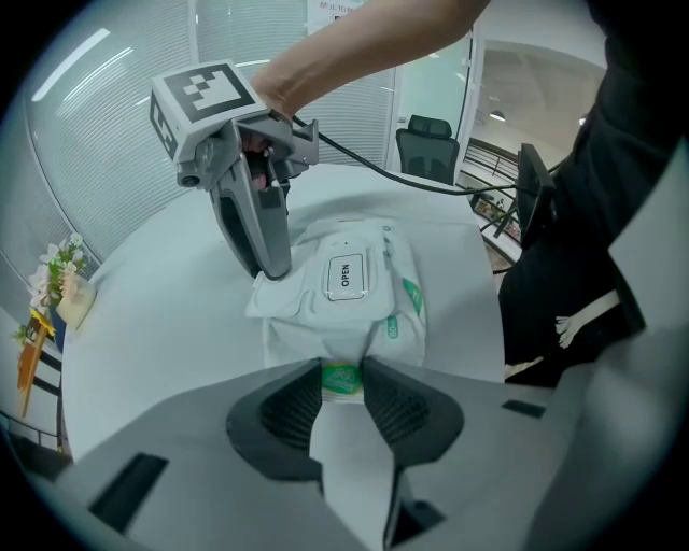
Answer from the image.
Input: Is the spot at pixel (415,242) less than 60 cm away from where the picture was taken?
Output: yes
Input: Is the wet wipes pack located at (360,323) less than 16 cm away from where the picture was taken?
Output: yes
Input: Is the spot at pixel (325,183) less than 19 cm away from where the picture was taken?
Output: no
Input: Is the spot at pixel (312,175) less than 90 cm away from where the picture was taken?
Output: yes
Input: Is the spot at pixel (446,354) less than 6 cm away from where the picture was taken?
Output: no
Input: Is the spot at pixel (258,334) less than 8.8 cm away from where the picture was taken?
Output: no
